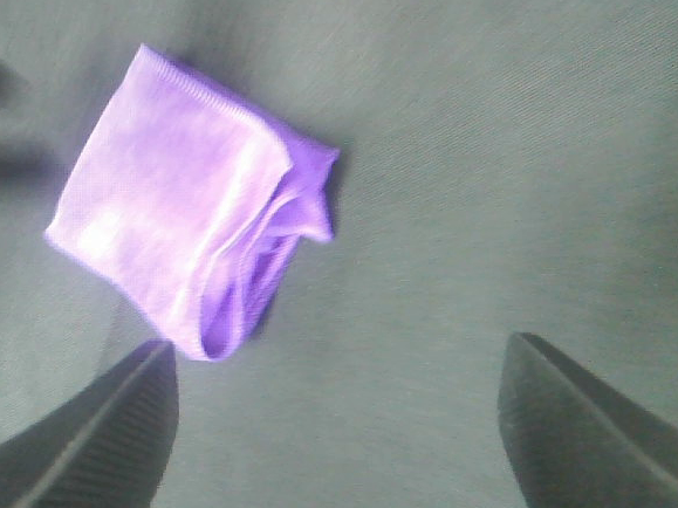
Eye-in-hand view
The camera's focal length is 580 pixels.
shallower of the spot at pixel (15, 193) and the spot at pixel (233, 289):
the spot at pixel (233, 289)
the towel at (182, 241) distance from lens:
375 mm
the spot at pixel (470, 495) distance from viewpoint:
350 mm
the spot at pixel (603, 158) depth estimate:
331 mm
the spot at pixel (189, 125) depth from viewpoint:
371 mm
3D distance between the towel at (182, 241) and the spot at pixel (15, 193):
148 mm
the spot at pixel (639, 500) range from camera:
73 mm
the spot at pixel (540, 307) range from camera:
339 mm
